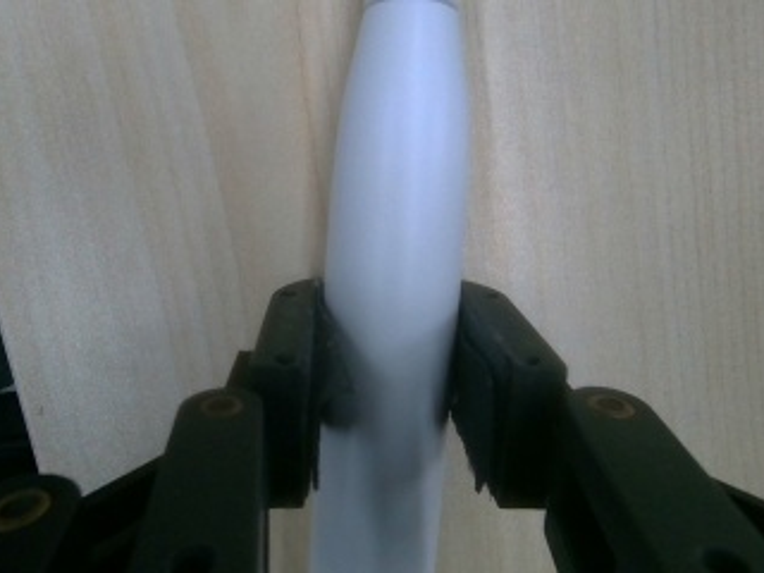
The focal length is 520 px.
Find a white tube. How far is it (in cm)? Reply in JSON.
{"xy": [397, 201], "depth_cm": 8.4}
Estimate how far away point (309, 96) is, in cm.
12.2
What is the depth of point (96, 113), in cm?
12.1
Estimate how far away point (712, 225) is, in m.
0.125
